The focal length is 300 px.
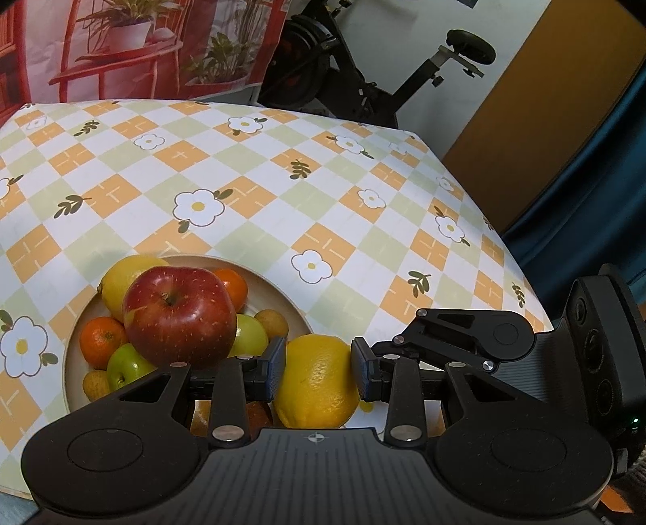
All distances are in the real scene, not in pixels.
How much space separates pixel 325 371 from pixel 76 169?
1.212 feet

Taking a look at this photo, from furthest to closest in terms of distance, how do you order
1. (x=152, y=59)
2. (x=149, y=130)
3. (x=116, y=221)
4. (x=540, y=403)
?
(x=152, y=59), (x=149, y=130), (x=116, y=221), (x=540, y=403)

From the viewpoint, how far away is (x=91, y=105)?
345 mm

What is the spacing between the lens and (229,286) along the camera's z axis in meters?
0.223

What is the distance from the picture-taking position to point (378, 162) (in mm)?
483

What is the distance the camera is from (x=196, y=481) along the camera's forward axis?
0.043 meters

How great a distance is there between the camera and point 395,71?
118.8cm

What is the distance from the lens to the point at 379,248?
356 millimetres

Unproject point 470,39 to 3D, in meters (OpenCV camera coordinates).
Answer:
(0.522, -0.792, 0.689)

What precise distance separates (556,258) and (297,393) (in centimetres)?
75.8

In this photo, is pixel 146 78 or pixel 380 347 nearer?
pixel 380 347

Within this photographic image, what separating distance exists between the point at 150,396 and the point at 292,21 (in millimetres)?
1488

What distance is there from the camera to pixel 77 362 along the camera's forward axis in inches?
6.19

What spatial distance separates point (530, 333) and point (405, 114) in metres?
1.460

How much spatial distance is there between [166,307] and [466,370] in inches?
5.20

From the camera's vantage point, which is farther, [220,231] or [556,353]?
[220,231]

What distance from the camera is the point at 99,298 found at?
0.184 metres

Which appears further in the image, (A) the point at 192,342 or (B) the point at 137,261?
(B) the point at 137,261

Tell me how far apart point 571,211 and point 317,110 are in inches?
48.44

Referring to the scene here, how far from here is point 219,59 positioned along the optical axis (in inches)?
34.53

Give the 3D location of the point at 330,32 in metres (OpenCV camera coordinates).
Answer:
(0.062, -1.040, 1.002)

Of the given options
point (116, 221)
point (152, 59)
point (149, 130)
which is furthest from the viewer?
point (152, 59)

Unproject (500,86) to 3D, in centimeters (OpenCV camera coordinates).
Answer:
(52.3, -52.9, 61.5)
